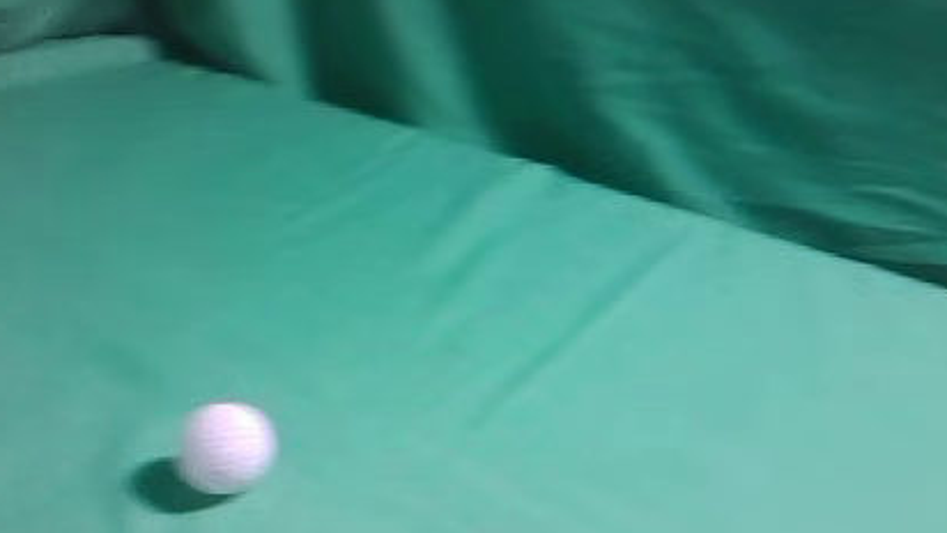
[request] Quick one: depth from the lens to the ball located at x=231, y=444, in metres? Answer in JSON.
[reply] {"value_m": 0.489}
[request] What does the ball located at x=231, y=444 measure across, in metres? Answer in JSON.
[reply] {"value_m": 0.041}
